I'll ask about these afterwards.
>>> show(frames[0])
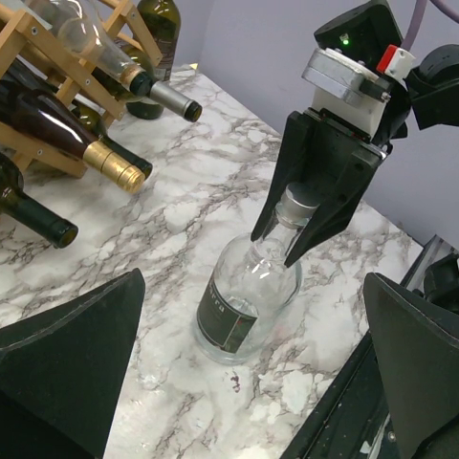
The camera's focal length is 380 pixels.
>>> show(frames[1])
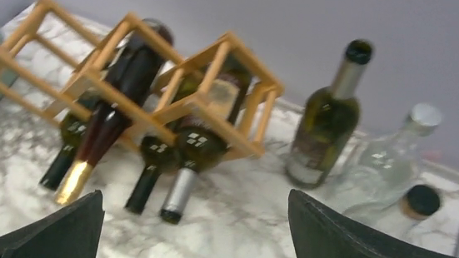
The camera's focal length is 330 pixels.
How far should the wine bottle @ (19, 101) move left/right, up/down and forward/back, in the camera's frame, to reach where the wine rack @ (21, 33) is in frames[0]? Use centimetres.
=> Right 3.3 cm, up 4.7 cm, back 4.5 cm.
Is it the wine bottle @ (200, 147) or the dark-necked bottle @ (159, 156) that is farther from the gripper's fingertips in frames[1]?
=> The dark-necked bottle.
